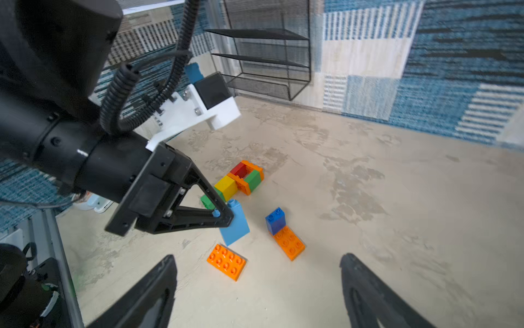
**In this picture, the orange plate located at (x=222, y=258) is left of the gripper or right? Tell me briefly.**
Should be left.

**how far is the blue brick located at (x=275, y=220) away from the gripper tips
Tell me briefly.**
It's 22.6 cm.

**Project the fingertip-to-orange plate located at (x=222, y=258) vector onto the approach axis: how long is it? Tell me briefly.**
About 15.7 cm along the axis.

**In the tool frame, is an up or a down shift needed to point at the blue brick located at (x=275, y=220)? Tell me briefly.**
Move down.

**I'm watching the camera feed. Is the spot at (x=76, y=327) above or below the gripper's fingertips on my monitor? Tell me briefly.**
In the picture, the spot at (x=76, y=327) is below the gripper's fingertips.

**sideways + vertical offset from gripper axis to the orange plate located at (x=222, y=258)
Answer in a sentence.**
It's 6.6 cm to the left and 19.8 cm down in the gripper's frame.

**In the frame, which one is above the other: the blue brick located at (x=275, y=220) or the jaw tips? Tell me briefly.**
The blue brick located at (x=275, y=220) appears above the jaw tips in the frame.

